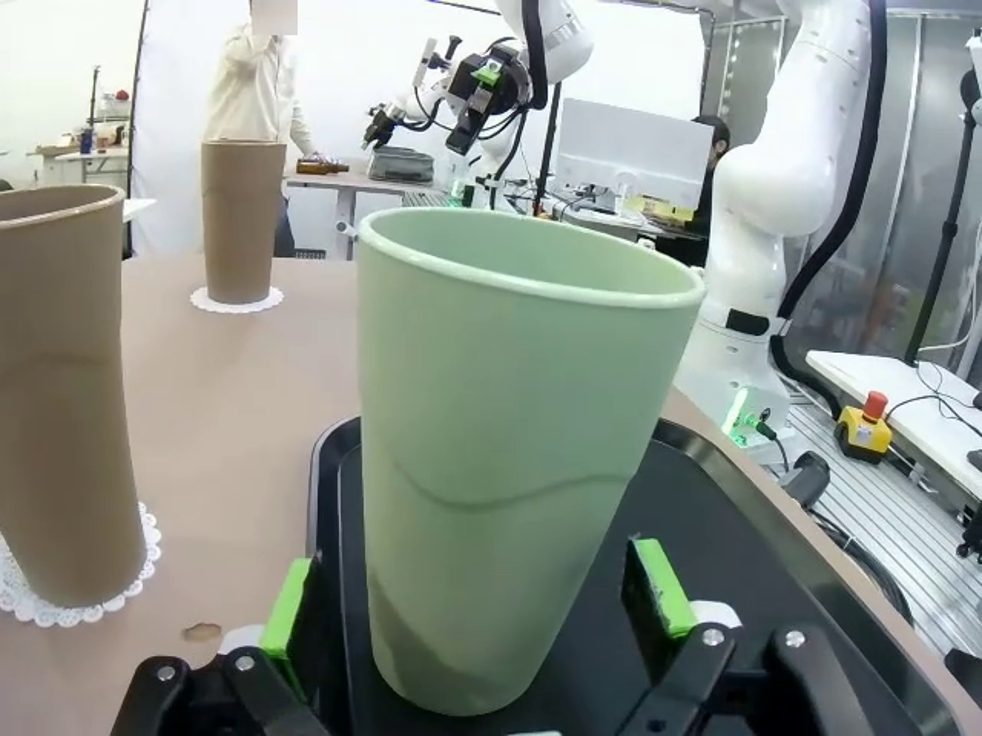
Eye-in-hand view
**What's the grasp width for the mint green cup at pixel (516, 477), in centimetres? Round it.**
7 cm

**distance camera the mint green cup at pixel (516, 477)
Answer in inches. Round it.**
5 in

